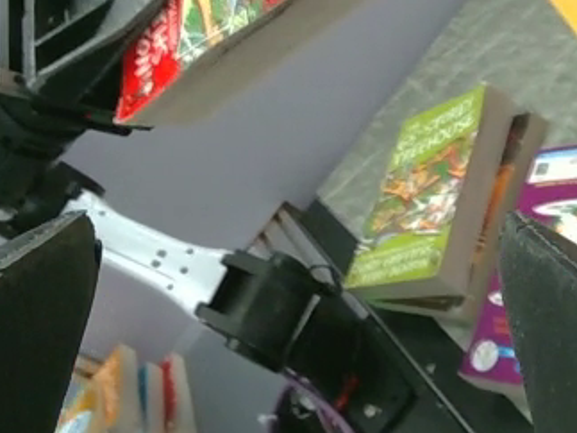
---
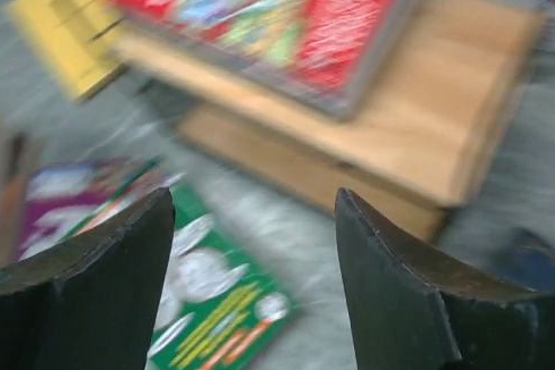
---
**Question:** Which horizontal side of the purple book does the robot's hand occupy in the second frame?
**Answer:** Right

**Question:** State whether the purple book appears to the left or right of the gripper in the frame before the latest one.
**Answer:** Right

